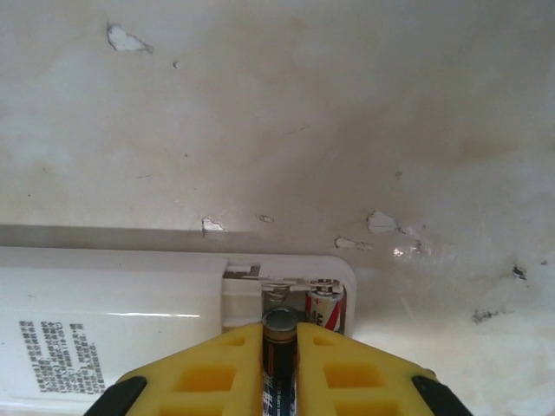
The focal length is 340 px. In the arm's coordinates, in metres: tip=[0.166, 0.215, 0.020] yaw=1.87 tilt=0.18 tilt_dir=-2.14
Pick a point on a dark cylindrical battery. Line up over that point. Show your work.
Dark cylindrical battery: pixel (280, 320)
Spot straight below the gripper: (279, 340)
Error right in the picture ≈ 0.001 m
Error up in the picture ≈ 0.009 m
Picture right, in the arm's axes = (cos(yaw), sin(yaw)) = (cos(1.87), sin(1.87)) = (-0.295, 0.956)
Picture up, in the arm's axes = (-sin(yaw), cos(yaw)) = (-0.956, -0.295)
Move = error right · picture right + error up · picture up = 0.001 · (-0.295, 0.956) + 0.009 · (-0.956, -0.295) = (-0.009, -0.002) m
Goal = tip + move = (0.166, 0.215) + (-0.009, -0.002) = (0.157, 0.213) m
Length of the move = √((-0.009)² + (-0.002)²) = 0.009 m
Lined up before the move (within 0.02 m)? 0.009 < 0.02, so yes
